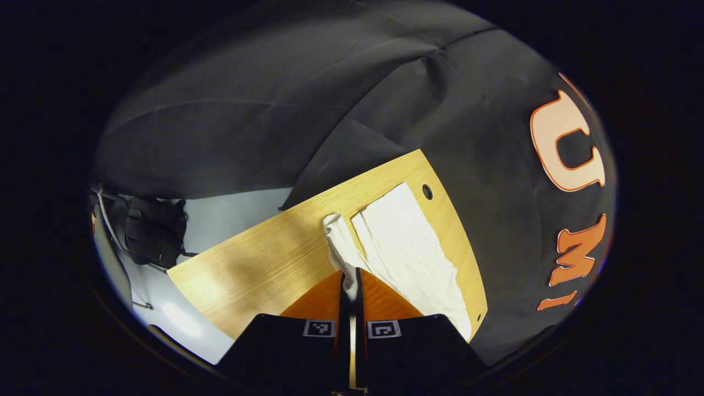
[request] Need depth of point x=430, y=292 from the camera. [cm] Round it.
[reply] 36 centimetres
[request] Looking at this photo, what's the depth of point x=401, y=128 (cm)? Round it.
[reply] 52 centimetres
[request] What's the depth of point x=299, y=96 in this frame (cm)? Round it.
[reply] 32 centimetres
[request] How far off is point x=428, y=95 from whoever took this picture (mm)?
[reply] 375 millimetres
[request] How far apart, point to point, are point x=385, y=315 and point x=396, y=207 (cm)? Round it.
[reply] 33 centimetres
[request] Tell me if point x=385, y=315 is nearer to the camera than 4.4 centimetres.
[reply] No
